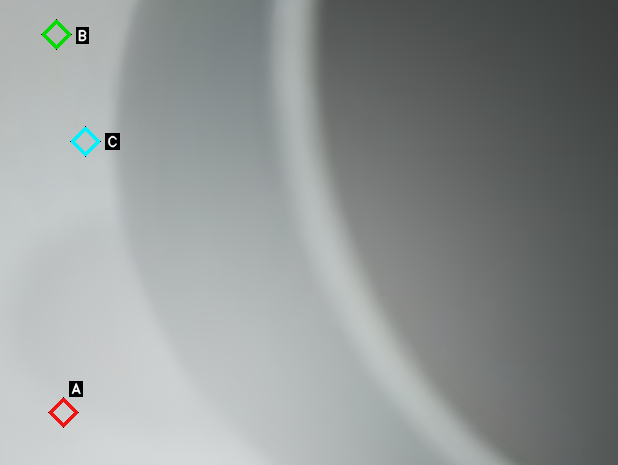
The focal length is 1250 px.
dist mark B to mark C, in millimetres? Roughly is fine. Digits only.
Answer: 15
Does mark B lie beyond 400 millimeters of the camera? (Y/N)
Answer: N
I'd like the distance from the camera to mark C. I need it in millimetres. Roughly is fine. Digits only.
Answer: 181
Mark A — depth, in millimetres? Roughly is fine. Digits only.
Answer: 179
